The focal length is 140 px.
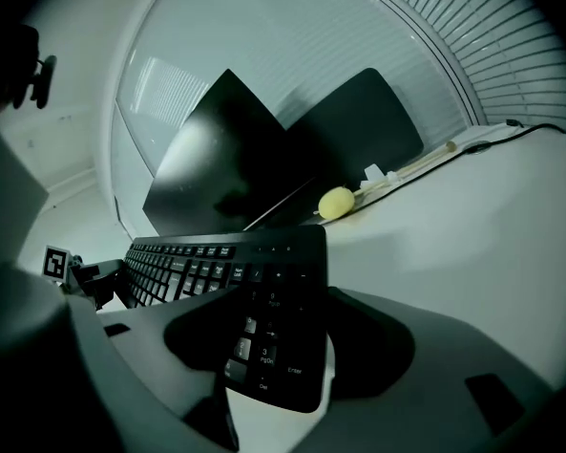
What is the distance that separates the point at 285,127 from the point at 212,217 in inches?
13.62

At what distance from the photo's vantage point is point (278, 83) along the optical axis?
314mm

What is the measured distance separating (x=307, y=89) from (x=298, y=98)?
0.128 ft

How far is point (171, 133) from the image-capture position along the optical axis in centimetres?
52.4

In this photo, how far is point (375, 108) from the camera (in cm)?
23.2

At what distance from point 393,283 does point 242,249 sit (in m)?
0.158

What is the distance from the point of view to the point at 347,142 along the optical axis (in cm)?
29.7

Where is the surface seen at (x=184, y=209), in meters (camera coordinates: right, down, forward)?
(-0.313, -0.050, 0.409)

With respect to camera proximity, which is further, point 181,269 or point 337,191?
point 337,191

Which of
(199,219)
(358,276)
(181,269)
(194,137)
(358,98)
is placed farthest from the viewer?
(199,219)

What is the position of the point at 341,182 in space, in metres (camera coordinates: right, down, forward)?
(0.153, -0.116, 0.351)

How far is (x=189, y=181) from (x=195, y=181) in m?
0.024

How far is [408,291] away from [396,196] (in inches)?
7.83

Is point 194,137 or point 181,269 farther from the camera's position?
point 194,137

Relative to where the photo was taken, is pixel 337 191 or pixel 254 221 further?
pixel 254 221

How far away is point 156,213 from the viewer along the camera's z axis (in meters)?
0.456

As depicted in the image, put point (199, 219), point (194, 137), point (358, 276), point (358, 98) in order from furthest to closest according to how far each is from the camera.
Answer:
point (199, 219) > point (194, 137) > point (358, 98) > point (358, 276)

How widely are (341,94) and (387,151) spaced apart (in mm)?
174

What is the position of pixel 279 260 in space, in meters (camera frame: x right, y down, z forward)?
(-0.003, 0.024, 0.102)

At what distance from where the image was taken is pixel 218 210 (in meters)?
0.377

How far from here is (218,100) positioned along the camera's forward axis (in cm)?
26.4

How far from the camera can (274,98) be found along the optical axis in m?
0.344

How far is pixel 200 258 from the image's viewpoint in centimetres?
11.6
